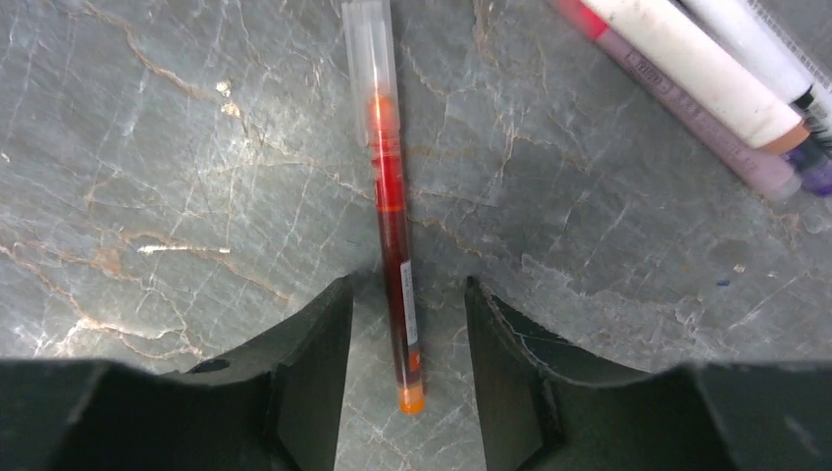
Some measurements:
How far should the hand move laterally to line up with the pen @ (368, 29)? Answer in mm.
13 to the left
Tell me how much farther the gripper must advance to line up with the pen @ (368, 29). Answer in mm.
54
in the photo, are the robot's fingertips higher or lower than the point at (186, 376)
higher
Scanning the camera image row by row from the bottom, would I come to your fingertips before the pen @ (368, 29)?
yes
